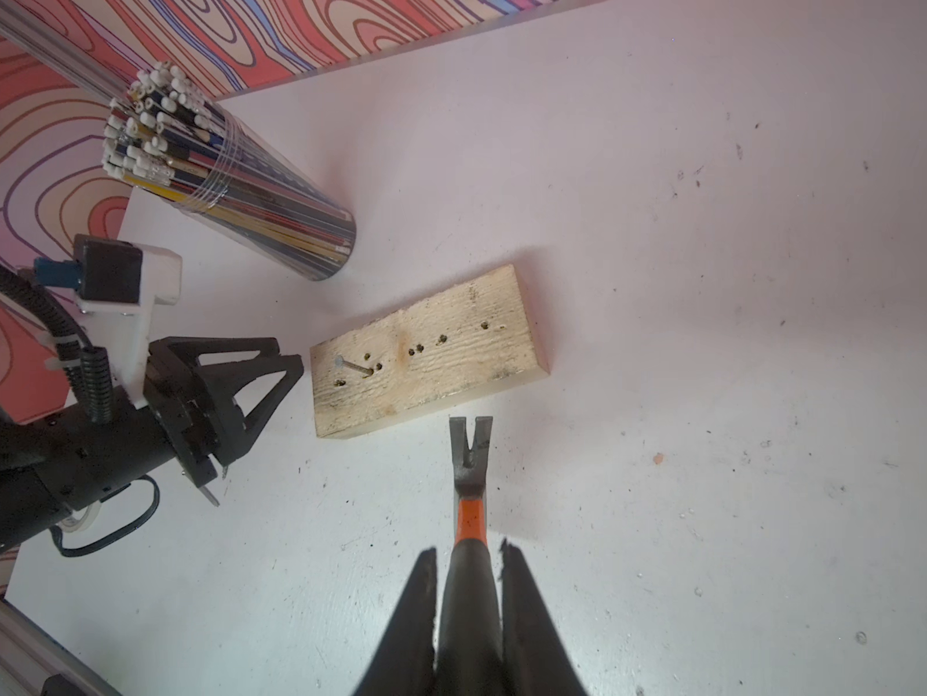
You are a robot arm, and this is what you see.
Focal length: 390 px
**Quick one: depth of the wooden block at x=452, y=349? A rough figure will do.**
approx. 12in

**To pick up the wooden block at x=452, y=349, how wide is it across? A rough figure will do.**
approx. 3in

